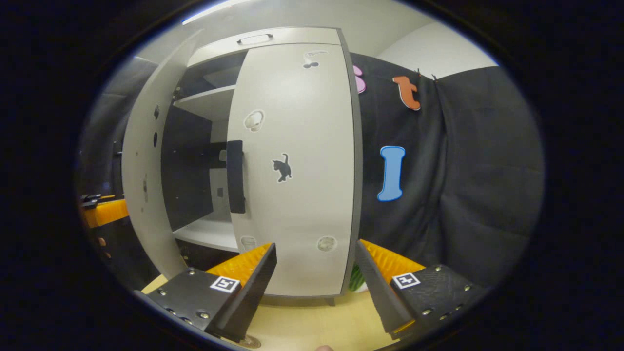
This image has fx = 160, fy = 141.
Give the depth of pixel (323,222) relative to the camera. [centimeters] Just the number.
29.3
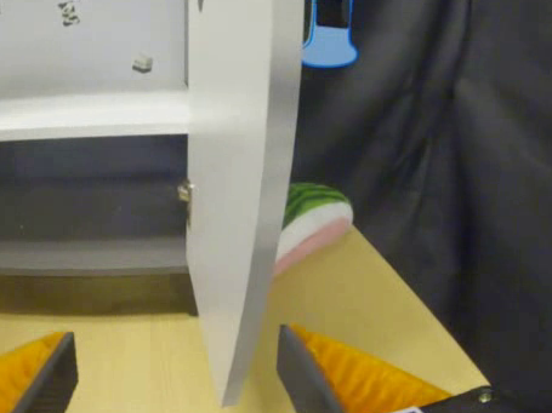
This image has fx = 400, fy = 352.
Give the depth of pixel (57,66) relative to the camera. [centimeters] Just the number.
55.3
